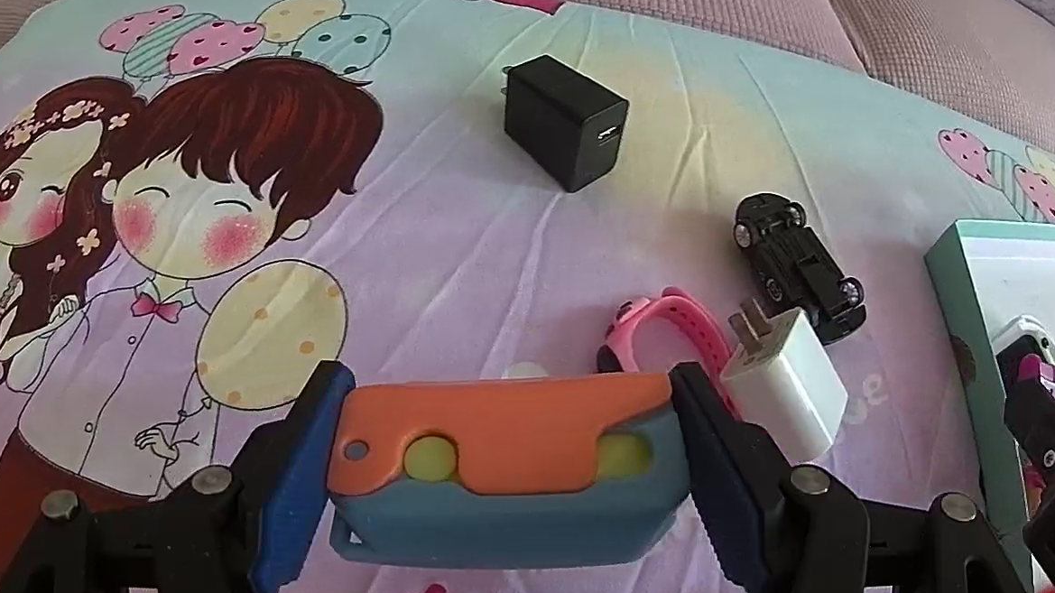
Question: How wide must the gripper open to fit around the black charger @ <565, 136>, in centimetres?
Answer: 6.0 cm.

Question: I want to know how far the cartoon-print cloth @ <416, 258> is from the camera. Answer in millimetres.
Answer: 222 mm.

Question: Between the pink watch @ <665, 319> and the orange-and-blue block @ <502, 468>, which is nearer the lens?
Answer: The orange-and-blue block.

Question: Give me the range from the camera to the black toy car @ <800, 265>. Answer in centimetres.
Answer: 20.3 cm.

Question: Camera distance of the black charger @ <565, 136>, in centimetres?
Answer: 23.3 cm.

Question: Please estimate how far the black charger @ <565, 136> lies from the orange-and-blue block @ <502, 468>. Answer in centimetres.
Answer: 16.4 cm.

